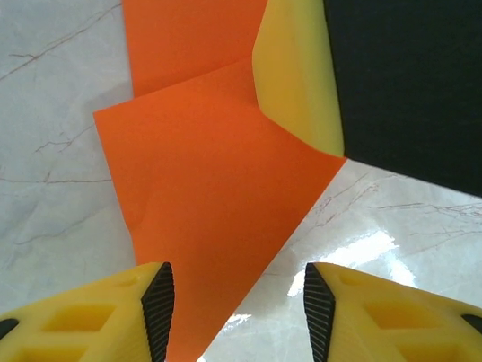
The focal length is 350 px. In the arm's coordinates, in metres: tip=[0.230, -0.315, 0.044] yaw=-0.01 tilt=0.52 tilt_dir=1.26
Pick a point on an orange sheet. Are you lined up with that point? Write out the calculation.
Orange sheet: at (215, 184)
Going straight down, the gripper lands at: (226, 258)
Error right in the picture ≈ -0.004 m
Error up in the picture ≈ 0.025 m
Picture right, in the arm's axes = (cos(yaw), sin(yaw)) = (cos(-0.01), sin(-0.01)) = (1.000, -0.010)
Picture up, in the arm's axes = (-sin(yaw), cos(yaw)) = (0.010, 1.000)
Move = error right × picture right + error up × picture up = -0.004 × (1.000, -0.010) + 0.025 × (0.010, 1.000) = (-0.004, 0.025) m
Goal = tip + move = (0.230, -0.315) + (-0.004, 0.025) = (0.226, -0.290) m
Length of the move = √((-0.004)² + 0.025²) = 0.025 m
Lined up (within 0.02 m)? 0.025 ≥ 0.02, so no
